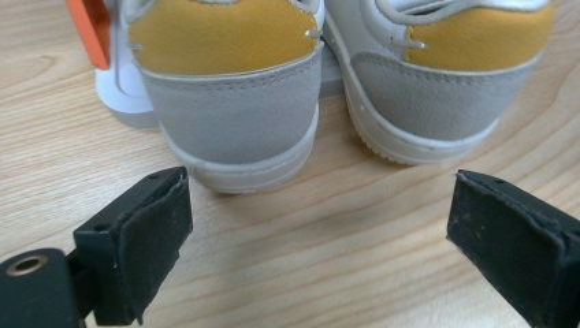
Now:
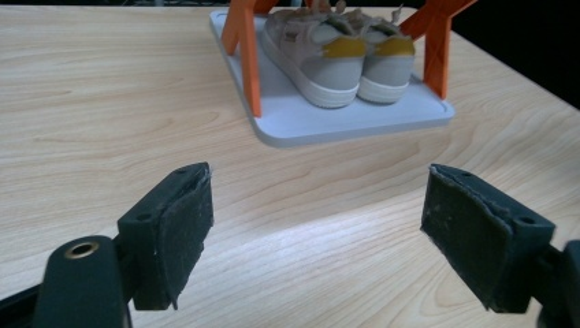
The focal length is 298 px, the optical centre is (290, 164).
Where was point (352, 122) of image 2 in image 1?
hidden
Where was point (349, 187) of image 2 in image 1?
[254, 215]
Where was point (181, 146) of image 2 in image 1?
out of view
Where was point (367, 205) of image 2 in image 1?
[278, 257]
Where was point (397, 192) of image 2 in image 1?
[354, 224]
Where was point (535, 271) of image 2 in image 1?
on the gripper
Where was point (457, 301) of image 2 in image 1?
out of view
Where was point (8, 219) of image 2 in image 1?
out of view
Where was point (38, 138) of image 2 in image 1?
out of view
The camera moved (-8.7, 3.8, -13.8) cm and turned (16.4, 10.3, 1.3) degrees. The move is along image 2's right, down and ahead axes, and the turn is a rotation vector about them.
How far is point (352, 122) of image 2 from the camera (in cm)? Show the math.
Match in image 1: hidden, so can't triangulate
Depth ~ 30.0 cm
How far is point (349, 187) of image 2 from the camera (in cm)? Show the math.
Match in image 1: (254, 215)
Lens distortion: small
Corrected for the turn = (254, 215) rotated by (-16.4, -10.3, -1.3) degrees = (193, 316)
Disparity in x = 193 - 349 = -156 px
Pixels from centre = 193 - 290 = -97 px
Depth = (focal length * move right - pixels from centre * move ahead) / disparity = (298 * (-8.7) - (-97) * (-13.8)) / (-156) = (-2592.6 - 1338.6) / (-156) = -3931.2 / (-156) = 25.2 cm
